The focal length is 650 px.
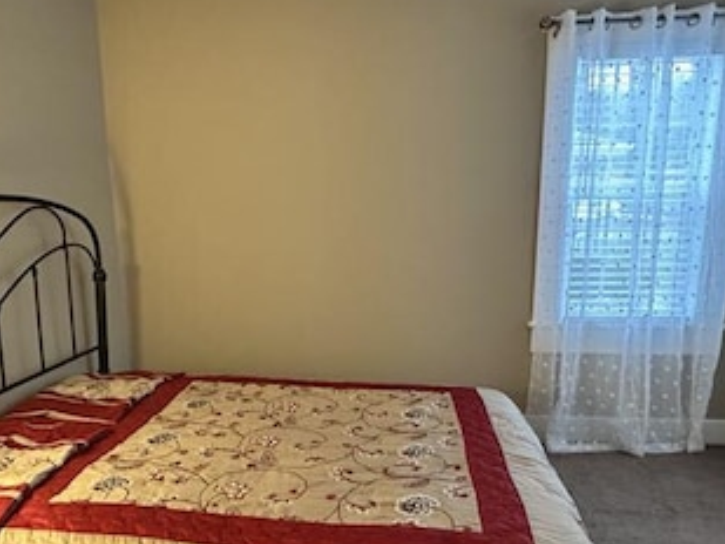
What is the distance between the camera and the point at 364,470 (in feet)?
6.34

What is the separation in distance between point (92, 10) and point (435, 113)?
6.03 ft

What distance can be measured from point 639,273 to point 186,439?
7.65ft

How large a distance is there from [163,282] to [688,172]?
2.75 m

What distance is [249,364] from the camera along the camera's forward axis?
141 inches

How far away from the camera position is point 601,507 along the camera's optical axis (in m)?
2.79

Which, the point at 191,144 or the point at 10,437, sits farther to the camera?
the point at 191,144

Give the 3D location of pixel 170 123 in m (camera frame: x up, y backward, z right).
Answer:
(0.77, -3.47, -1.03)

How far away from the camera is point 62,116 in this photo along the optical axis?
303 cm

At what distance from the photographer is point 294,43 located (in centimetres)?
339

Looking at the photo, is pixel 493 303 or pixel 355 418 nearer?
pixel 355 418

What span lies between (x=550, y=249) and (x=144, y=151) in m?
2.19

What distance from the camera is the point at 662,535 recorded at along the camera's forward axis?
8.45 feet

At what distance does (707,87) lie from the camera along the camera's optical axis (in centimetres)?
320

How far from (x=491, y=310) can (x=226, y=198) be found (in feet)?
5.06

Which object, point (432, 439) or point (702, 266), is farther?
point (702, 266)

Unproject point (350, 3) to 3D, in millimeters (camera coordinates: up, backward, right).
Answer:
(1316, -3354, -72)

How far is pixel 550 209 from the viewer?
10.8 ft

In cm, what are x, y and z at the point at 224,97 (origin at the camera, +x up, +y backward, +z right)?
(89, -344, -73)

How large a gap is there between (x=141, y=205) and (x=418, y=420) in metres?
2.05

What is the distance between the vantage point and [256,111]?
3431 millimetres
